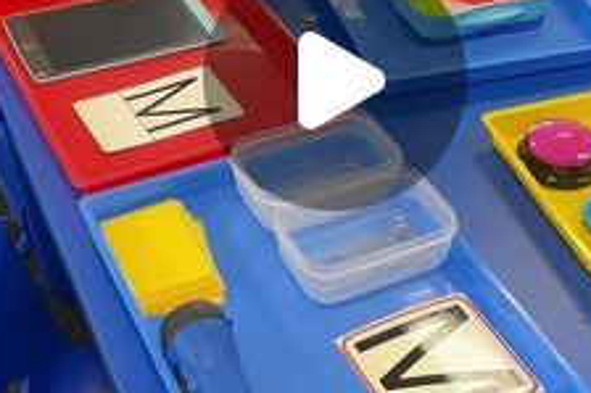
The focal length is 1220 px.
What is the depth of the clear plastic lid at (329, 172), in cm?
130.6
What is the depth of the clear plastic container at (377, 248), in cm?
121.2
